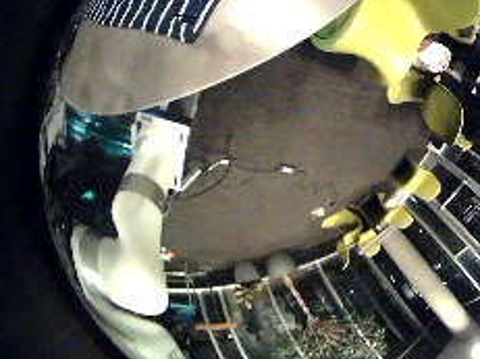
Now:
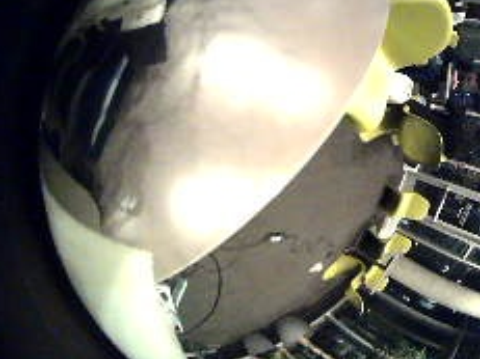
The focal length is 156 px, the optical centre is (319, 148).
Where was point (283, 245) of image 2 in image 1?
[292, 179]
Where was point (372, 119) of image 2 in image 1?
[395, 73]
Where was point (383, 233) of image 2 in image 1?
[389, 203]
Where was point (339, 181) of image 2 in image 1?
[358, 134]
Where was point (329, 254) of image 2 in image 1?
[333, 202]
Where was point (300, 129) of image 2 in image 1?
[293, 26]
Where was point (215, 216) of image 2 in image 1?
[239, 58]
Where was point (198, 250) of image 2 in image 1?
[224, 76]
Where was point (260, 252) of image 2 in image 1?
[271, 178]
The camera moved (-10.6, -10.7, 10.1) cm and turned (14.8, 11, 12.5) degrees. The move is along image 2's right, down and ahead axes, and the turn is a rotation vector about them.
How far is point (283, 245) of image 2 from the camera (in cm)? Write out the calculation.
Match in image 1: (292, 179)
Lens distortion: too large to triangulate
Depth by eye ≈ 123.8 cm
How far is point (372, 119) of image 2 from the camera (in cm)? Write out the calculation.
Match in image 1: (395, 73)
Lens distortion: too large to triangulate
Depth by eye ≈ 83.0 cm
